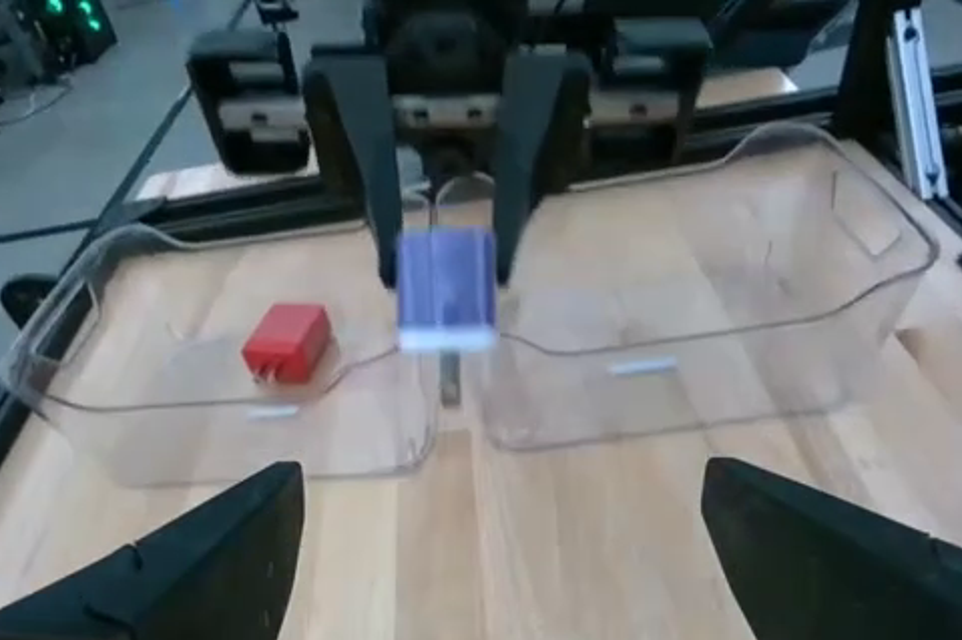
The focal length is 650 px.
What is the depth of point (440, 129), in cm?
24.7
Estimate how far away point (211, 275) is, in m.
0.613
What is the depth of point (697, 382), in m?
0.365
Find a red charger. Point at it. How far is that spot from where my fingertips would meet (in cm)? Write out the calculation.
Where the fingertips would meet: at (501, 481), depth ~ 11.0 cm
Red charger: at (286, 344), depth ~ 47.0 cm
Forward = object depth - fingertip depth = 47.0 - 11.0 = 36.0 cm
Right of the fingertips ~ -12.2 cm
Down from the fingertips ~ -3.6 cm
Distance = sqrt(forward**2 + right**2 + down**2) = sqrt(36.0**2 + (-12.2)**2 + (-3.6)**2) = 38.2 cm
